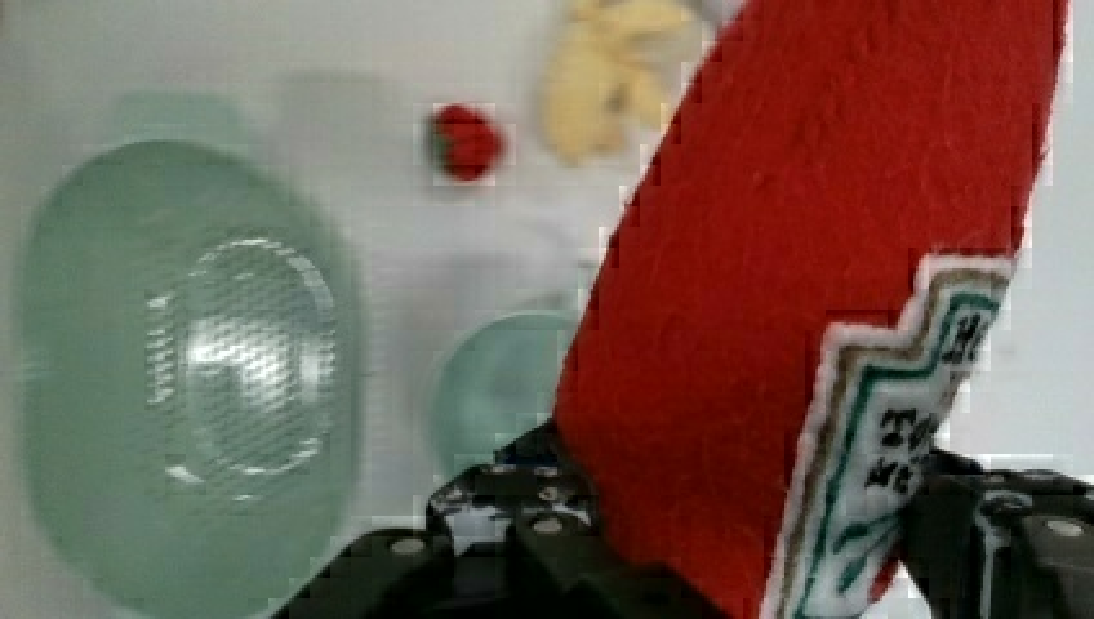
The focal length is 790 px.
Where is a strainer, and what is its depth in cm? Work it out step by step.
Location: (181, 375)
Endpoints: (27, 379), (359, 379)
Apparent span = 359 - 27 = 332 px
Physical span ≈ 18.6 cm
Depth = focal length × physical span / apparent span = 790 × 18.6 / 332 = 44.3 cm
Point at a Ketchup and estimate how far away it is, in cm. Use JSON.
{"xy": [826, 259], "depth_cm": 11.7}
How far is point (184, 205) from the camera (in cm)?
46.7
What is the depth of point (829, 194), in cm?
11.6
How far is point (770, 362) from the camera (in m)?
0.12
